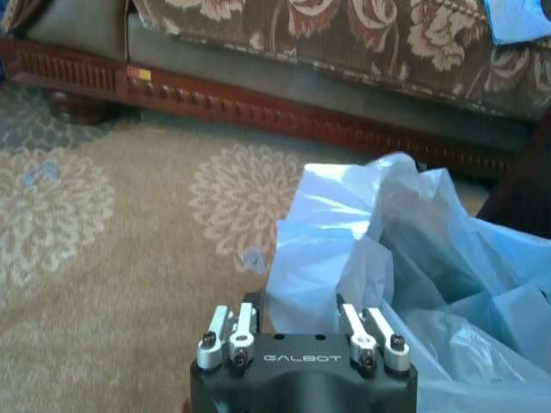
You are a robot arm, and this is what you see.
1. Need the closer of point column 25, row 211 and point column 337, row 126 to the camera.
Point column 25, row 211
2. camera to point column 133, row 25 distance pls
68.1 cm
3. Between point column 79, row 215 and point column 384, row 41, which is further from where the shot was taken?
Point column 384, row 41
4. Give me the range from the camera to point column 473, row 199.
110.4 cm
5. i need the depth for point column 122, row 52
70.2 cm
